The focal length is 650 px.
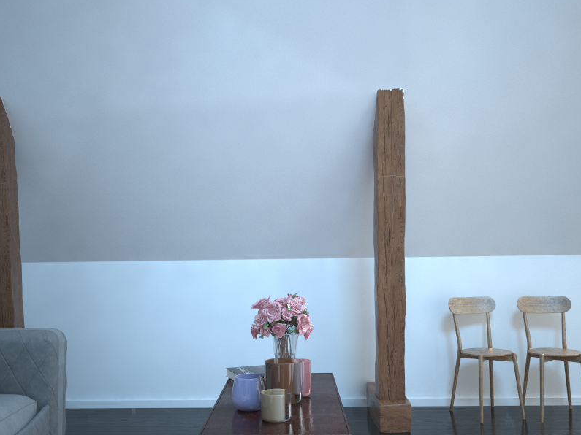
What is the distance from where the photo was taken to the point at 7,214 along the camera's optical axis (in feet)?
11.8

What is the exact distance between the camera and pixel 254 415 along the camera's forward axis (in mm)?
2021

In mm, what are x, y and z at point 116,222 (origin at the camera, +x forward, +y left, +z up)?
(4073, 1100, -34)

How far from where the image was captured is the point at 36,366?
127 inches

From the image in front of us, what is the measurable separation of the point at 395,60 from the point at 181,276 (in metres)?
1.95

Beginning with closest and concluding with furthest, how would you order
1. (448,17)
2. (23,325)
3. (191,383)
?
(448,17) < (23,325) < (191,383)

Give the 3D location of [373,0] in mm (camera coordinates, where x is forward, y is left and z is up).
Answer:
(3221, -412, 1086)

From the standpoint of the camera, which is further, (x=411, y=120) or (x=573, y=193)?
(x=573, y=193)

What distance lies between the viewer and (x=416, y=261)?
168 inches

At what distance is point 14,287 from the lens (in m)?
3.69

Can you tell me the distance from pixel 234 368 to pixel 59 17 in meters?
2.00

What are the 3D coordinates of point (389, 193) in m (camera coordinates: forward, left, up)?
(3.58, -0.54, 0.13)

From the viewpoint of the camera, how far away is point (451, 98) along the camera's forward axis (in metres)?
3.56

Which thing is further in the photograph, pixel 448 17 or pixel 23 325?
pixel 23 325

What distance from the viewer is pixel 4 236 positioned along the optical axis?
362 centimetres

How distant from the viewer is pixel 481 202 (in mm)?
3987

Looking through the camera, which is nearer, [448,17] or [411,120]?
[448,17]

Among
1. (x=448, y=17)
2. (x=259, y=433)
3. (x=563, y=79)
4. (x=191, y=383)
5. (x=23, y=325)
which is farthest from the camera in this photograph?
(x=191, y=383)

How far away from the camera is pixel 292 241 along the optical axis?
417 cm

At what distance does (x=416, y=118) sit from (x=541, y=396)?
175 centimetres

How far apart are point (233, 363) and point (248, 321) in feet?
0.94

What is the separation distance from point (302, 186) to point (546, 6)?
5.33ft

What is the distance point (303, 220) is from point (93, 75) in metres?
1.52
